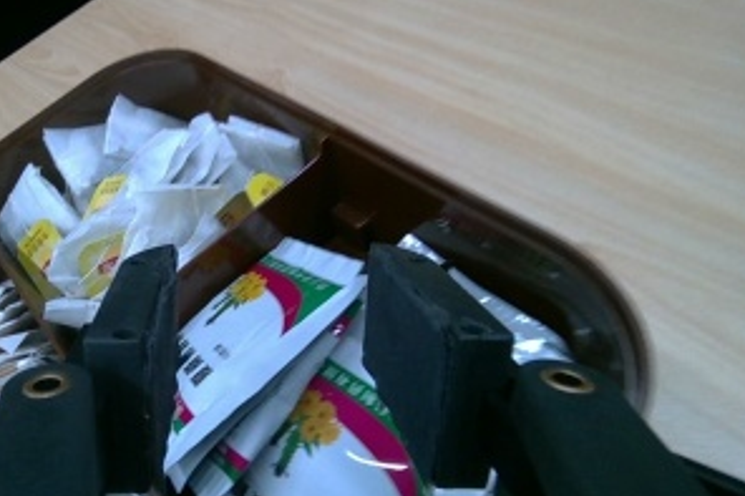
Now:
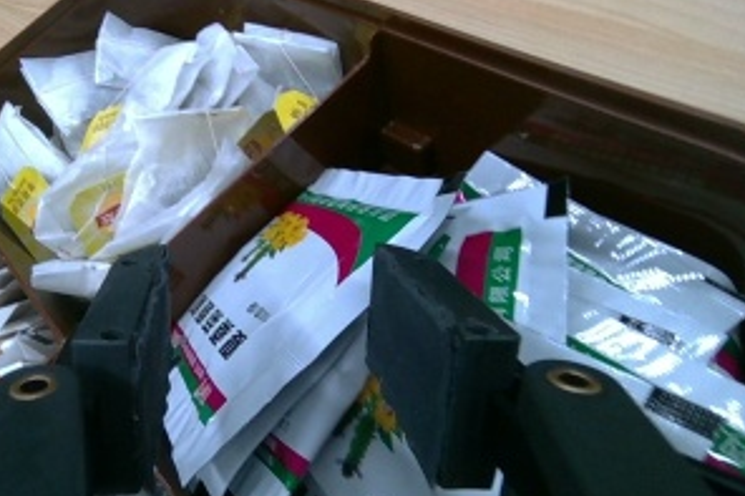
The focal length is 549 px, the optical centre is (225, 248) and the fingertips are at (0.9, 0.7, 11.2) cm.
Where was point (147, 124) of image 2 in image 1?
[145, 195]
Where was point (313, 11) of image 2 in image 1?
[281, 113]
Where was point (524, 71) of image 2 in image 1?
[429, 182]
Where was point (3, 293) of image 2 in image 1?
[17, 322]
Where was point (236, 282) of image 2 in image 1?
[206, 326]
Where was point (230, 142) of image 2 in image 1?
[209, 214]
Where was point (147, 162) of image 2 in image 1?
[143, 224]
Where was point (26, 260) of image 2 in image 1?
[37, 297]
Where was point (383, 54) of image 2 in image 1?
[332, 153]
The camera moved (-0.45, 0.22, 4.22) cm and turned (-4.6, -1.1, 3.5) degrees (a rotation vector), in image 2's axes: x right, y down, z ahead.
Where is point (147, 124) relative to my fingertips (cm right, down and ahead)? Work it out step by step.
Match in image 1: (145, 195)
Lens distortion: small
Without the rotation = (145, 195) rotated by (4.6, 1.1, -3.5) degrees = (150, 155)
Parallax in y = 155 − 124 = 31 px
Pixels from centre = 155 − 248 = -93 px
Depth = (focal length × move down − pixels from centre × move ahead) / parallax = (549 × 0.22 − (-93) × 4.22) / 31 = (120.78 − (-392.46)) / 31 = 513.24 / 31 = 16.6 cm
Right of the camera = (x − centre x) × depth / focal length = (147 − 225) × 16.6 / 549 = -2.4 cm
Down from the camera = (y − centre y) × depth / focal length = (124 − 248) × 16.6 / 549 = -3.7 cm
From the fingertips = (right, down, depth) − fingertips = (-2.4, -3.7, 16.6) − (0.9, 0.7, 11.2) = (-3.3, -4.4, 5.4) cm
Between the fingers? no
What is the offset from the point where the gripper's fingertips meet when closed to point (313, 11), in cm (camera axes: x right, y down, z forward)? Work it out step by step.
Match in image 1: (281, 113)
Lens distortion: small
Without the rotation = (281, 113) rotated by (4.6, 1.1, -3.5) degrees = (283, 61)
Parallax in y = 61 − 11 = 50 px
Pixels from centre = 61 − 248 = -187 px
Depth = (focal length × move down − pixels from centre × move ahead) / parallax = (549 × 0.22 − (-187) × 4.22) / 50 = (120.78 − (-789.14)) / 50 = 909.92 / 50 = 18.2 cm
Right of the camera = (x − centre x) × depth / focal length = (313 − 225) × 18.2 / 549 = 2.9 cm
Down from the camera = (y − centre y) × depth / focal length = (11 − 248) × 18.2 / 549 = -7.9 cm
From the fingertips = (right, down, depth) − fingertips = (2.9, -7.9, 18.2) − (0.9, 0.7, 11.2) = (2.0, -8.6, 7.0) cm
Between the fingers? no
